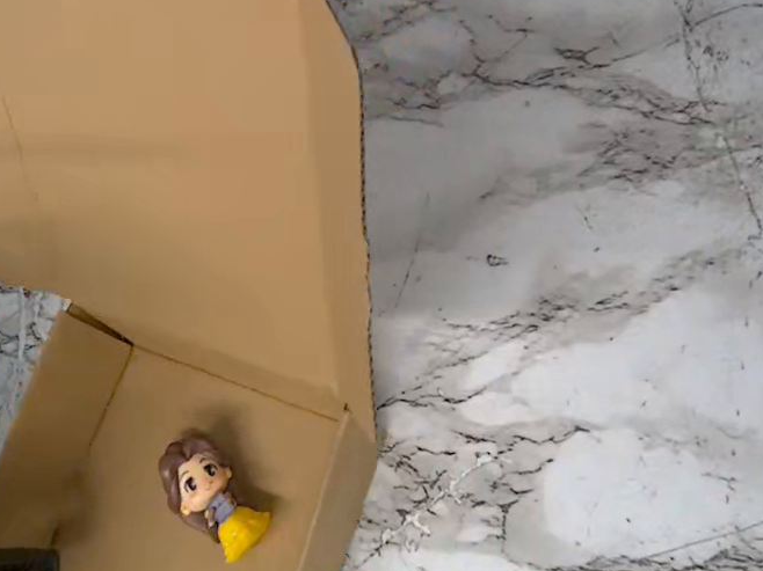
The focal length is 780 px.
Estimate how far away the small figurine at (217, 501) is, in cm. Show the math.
True size: about 5.5 cm
Edges: (166, 450), (257, 541)
Size in pixels = sqrt((257 - 166)^2 + (541 - 450)^2) = 129 px
Distance = focal length * true size / size in pixels = 780 * 5.5 / 129 = 33.3 cm
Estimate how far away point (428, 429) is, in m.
0.323
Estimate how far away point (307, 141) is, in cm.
21.3
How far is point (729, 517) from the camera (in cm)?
27.0
